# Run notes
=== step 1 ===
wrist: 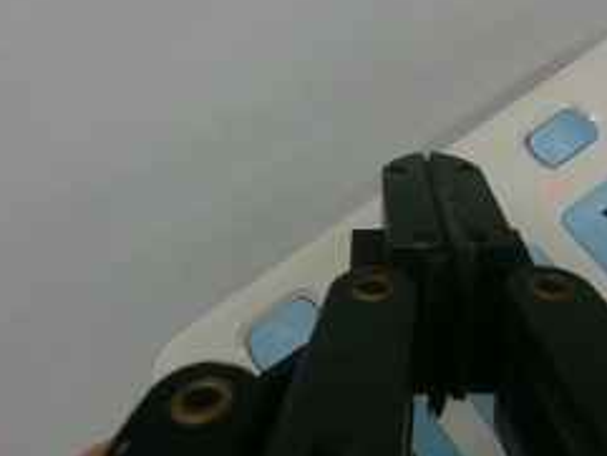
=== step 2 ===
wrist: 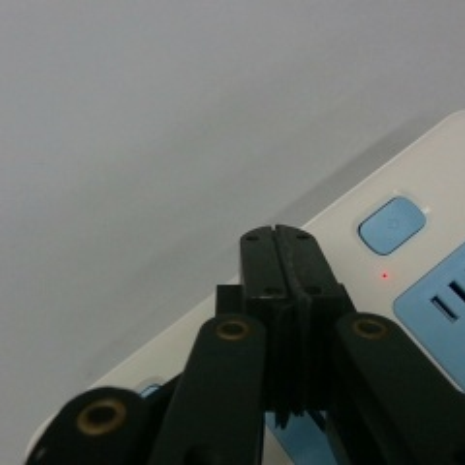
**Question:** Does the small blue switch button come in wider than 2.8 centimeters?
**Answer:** No

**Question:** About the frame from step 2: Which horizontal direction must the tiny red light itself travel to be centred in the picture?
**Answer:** Left

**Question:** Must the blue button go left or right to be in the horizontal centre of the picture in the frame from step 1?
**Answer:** Left

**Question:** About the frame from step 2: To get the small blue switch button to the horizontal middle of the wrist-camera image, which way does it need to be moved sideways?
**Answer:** Left

